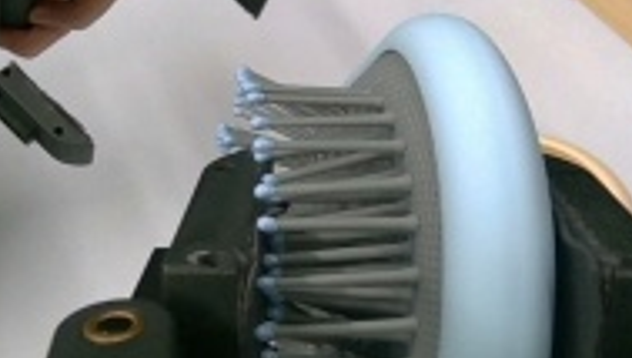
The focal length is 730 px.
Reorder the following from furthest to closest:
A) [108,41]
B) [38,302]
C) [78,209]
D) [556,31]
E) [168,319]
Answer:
[108,41], [556,31], [78,209], [38,302], [168,319]

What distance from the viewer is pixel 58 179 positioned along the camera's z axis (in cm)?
47.6

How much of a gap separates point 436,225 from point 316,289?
0.052 feet

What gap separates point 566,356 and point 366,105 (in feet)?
0.130

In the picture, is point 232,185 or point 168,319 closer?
point 168,319

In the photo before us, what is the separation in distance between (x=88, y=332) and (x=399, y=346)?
0.120 ft

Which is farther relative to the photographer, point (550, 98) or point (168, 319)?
point (550, 98)

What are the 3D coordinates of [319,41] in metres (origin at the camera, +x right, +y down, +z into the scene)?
(0.003, -0.099, 0.520)

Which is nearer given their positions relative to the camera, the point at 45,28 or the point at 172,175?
the point at 45,28

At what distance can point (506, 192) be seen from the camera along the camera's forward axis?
3.09 inches

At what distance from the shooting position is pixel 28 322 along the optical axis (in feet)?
1.370

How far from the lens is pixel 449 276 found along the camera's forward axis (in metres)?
0.079

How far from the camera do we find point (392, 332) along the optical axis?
0.279ft

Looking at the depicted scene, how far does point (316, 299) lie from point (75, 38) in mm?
514

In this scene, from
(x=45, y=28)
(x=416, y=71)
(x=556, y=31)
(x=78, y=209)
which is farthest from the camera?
(x=556, y=31)

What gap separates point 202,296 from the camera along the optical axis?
0.235ft

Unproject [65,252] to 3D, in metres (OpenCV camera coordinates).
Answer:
(-0.152, 0.044, 0.442)

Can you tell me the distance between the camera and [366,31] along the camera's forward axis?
0.521m

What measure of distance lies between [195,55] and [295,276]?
0.461 metres

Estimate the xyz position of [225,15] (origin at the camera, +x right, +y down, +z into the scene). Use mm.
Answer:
(-68, -125, 548)

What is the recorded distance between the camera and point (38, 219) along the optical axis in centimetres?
45.8

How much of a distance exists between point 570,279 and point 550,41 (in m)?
0.447

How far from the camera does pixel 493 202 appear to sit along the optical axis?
0.078 m
